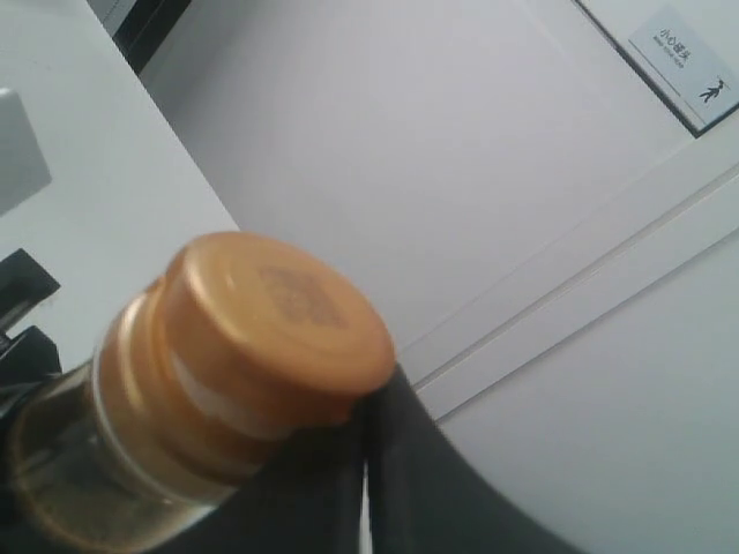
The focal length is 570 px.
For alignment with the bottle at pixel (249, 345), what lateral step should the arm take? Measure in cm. left: 1.8 cm
